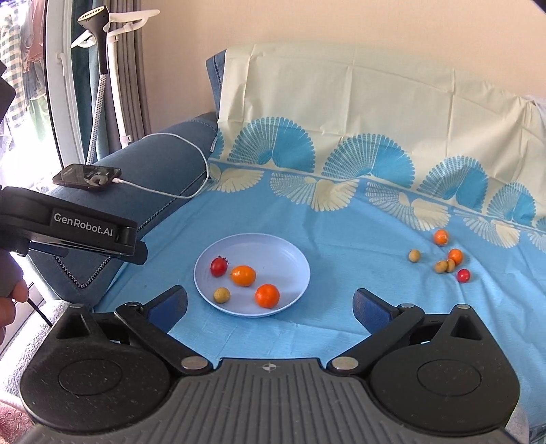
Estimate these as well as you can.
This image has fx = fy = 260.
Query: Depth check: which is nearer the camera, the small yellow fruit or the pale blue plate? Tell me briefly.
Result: Going with the small yellow fruit.
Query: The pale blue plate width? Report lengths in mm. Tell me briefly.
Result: 192 millimetres
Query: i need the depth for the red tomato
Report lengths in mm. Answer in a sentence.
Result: I'd say 419 millimetres.
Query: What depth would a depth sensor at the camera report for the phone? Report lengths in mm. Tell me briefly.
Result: 388 millimetres.
